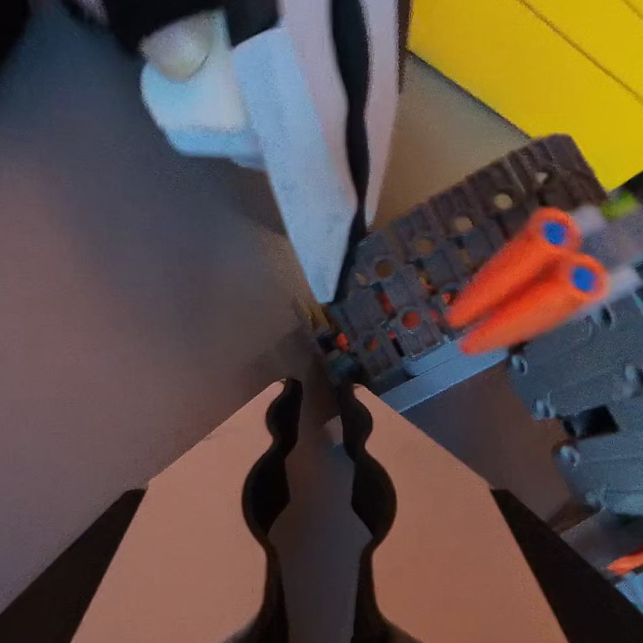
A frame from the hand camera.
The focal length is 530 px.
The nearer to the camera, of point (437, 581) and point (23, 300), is point (437, 581).
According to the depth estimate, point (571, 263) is 0.08 m from the camera.
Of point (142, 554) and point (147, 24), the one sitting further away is point (147, 24).
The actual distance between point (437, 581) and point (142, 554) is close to 0.05 m.
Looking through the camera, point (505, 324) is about 0.08 m away.
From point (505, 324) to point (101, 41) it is 0.19 m.
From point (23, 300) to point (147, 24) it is 0.08 m.
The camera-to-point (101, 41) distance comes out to 0.22 m.
